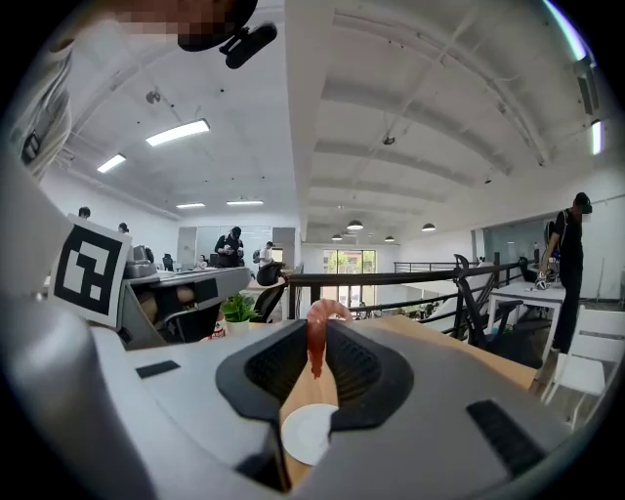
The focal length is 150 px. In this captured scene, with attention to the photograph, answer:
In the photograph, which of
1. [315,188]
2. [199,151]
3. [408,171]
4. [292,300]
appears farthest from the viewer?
[315,188]

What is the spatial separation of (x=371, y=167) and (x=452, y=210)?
13.240 ft

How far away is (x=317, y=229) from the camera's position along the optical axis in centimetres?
779.9

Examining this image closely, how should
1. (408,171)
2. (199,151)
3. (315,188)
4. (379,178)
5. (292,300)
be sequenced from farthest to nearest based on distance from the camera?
(315,188)
(379,178)
(408,171)
(199,151)
(292,300)

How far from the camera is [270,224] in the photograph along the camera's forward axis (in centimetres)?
562.6

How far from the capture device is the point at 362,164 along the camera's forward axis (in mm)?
3714

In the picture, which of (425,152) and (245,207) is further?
(245,207)

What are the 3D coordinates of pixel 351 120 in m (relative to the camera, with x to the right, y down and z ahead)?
(0.670, -2.479, 2.310)

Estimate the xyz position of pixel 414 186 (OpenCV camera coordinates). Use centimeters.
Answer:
(348.3, -221.5, 448.0)

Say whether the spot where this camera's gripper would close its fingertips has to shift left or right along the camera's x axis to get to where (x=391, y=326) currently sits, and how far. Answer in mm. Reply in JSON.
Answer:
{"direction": "right", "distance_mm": 421}

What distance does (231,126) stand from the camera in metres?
2.27

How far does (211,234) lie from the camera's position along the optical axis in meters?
5.30

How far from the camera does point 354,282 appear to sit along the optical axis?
964 mm

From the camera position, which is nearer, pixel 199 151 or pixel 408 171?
pixel 199 151

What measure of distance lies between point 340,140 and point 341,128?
14.13 inches

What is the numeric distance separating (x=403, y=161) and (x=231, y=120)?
4.14m

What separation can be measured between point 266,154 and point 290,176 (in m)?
1.16

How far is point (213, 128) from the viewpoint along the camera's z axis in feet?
7.25

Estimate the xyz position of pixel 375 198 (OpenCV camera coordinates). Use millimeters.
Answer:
(2374, -1997, 5572)

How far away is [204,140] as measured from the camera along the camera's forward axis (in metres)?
2.47

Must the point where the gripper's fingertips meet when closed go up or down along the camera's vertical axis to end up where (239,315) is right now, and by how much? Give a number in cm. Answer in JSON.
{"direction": "down", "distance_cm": 22.7}

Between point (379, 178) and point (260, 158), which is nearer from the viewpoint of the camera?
point (260, 158)

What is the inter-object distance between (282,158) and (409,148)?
3.23 metres

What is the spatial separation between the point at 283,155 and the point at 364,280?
3736 millimetres

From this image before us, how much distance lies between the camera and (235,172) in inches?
156.50

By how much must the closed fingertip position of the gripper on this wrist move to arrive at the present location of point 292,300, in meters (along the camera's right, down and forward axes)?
(-0.147, 0.282, 0.809)

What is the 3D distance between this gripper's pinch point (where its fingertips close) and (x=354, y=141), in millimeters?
3848
